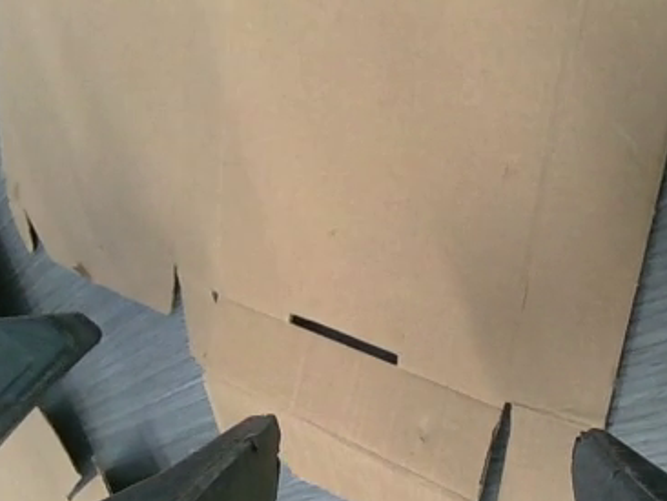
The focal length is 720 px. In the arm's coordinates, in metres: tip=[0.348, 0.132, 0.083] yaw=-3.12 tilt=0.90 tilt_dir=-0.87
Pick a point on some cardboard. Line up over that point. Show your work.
Cardboard: at (379, 133)
Going straight down, the gripper lands at: (569, 383)
Gap right in the image ≈ -0.067 m
Gap up in the image ≈ 0.069 m
Image right, in the arm's axes = (cos(yaw), sin(yaw)) = (cos(-3.12), sin(-3.12)) = (-1.000, -0.022)
Image up, in the arm's axes = (-sin(yaw), cos(yaw)) = (0.022, -1.000)
Move = gap right · image right + gap up · image up = -0.067 · (-1.000, -0.022) + 0.069 · (0.022, -1.000) = (0.069, -0.068) m
Goal = tip + move = (0.348, 0.132) + (0.069, -0.068) = (0.417, 0.064) m
Distance to move = √(0.069² + (-0.068)²) = 0.097 m
Lined up before the move (within 0.02 m)? 0.097 ≥ 0.02, so no
